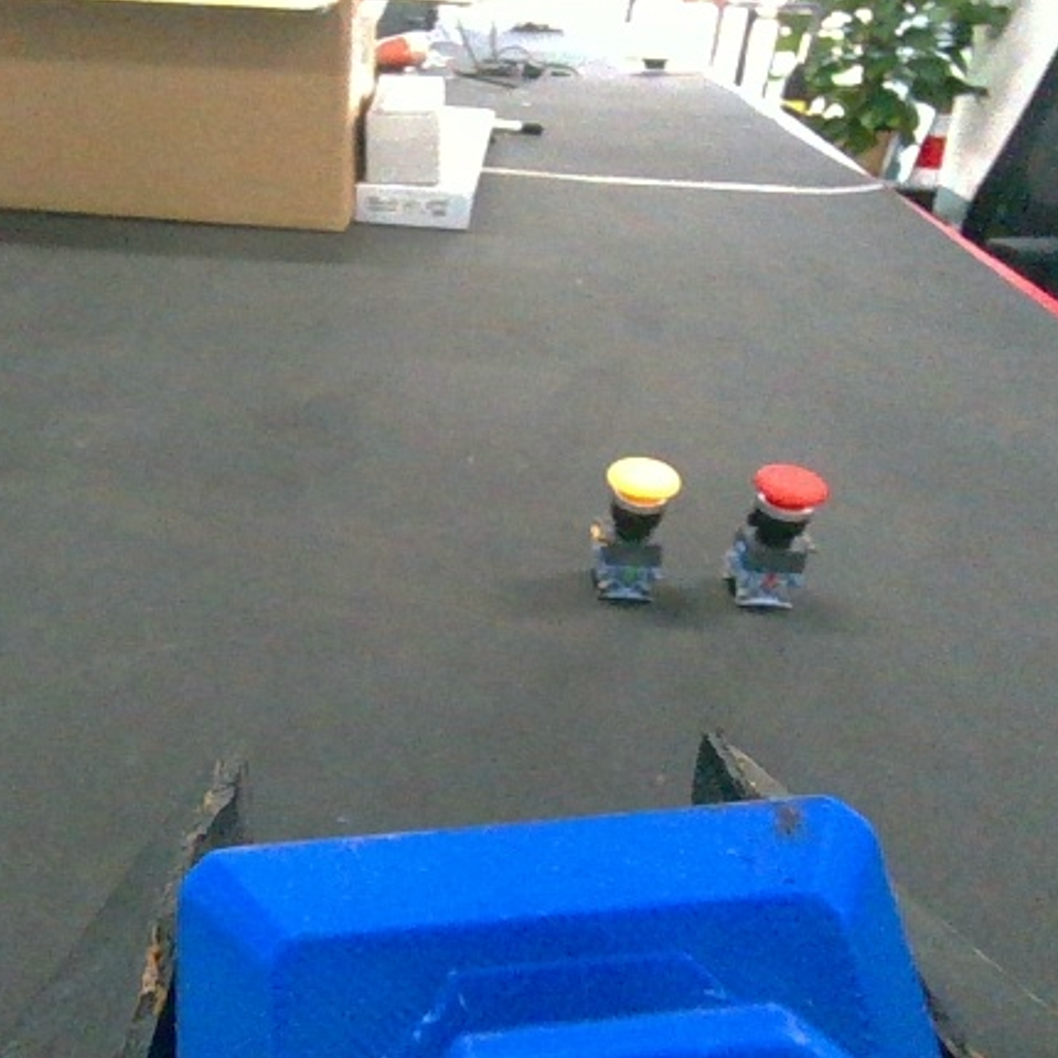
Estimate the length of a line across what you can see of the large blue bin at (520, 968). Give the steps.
Physical size ≈ 4.8 cm
Edge pixels: (178, 968), (914, 968)
Size in the image = 914 - 178 = 736 px
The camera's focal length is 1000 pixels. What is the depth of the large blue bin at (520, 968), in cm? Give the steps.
Distance = focal length × physical size / size in the image = 1000 × 4.8 / 736 = 6.5 cm
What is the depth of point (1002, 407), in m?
0.838
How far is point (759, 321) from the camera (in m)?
0.983
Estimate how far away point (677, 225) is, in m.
1.247
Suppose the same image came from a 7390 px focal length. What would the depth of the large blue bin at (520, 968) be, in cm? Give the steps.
Distance = focal length × physical size / size in the image = 7390 × 4.8 / 736 = 48.2 cm
